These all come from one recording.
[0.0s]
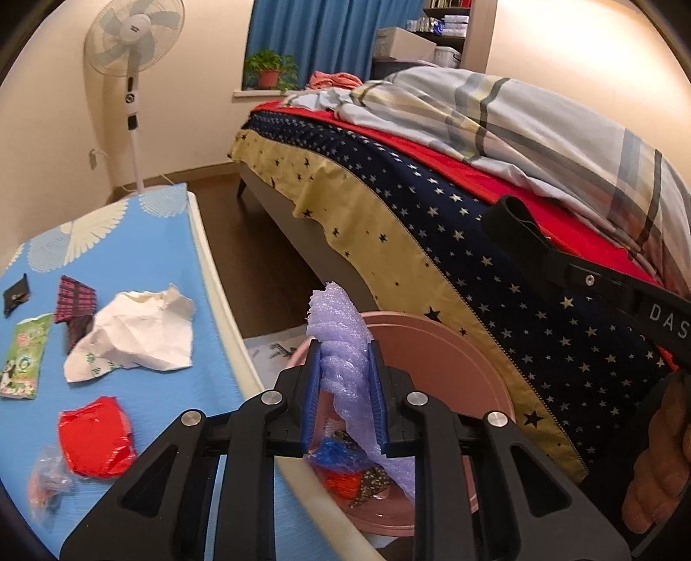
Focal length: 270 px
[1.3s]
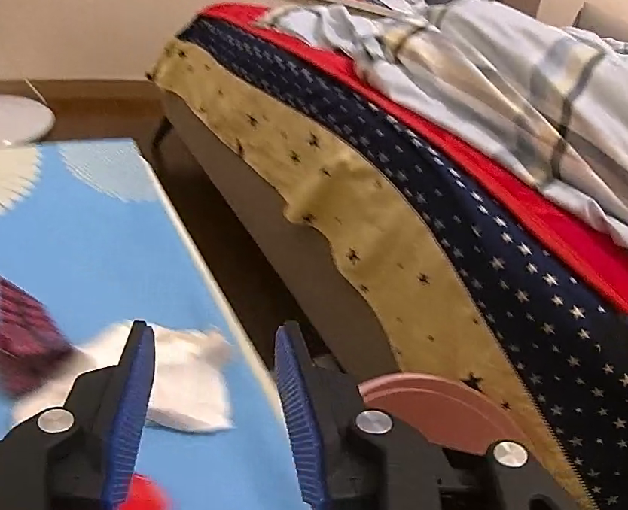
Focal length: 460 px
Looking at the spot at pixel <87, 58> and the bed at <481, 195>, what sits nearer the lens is the bed at <481, 195>.
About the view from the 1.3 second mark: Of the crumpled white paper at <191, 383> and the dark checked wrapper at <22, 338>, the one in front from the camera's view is the dark checked wrapper.
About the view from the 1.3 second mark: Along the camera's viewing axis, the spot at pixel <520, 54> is 54.5 centimetres out.
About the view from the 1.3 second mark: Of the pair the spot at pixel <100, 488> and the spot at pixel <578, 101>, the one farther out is the spot at pixel <578, 101>.
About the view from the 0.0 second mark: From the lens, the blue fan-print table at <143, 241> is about 28.9 centimetres away.
